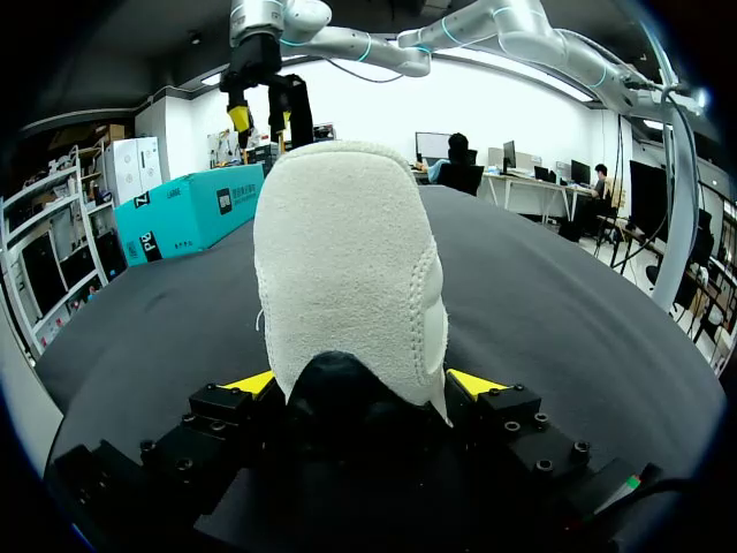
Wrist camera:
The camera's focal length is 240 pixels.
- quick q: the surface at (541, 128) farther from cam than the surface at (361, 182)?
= Yes
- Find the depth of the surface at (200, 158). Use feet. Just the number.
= 8.9
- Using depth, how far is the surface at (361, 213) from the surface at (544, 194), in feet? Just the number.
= 14.7
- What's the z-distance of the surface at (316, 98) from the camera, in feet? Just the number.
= 8.1
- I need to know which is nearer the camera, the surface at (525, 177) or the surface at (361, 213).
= surface at (361, 213)
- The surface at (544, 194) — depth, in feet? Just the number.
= 10.1
